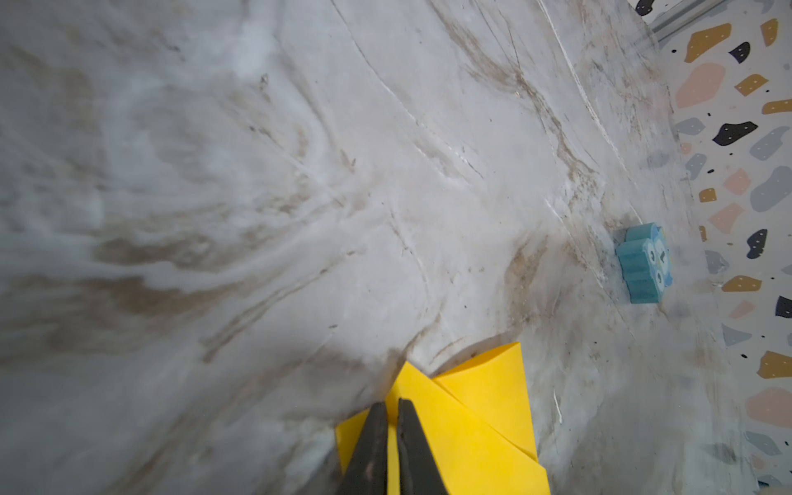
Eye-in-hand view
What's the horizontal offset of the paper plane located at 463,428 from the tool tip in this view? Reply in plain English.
The horizontal offset in the image from the tool tip to the paper plane located at 463,428 is 31 mm right.

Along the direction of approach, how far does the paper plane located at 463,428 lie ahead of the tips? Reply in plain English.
Along where the gripper points, the separation between its tips and the paper plane located at 463,428 is 11 mm.

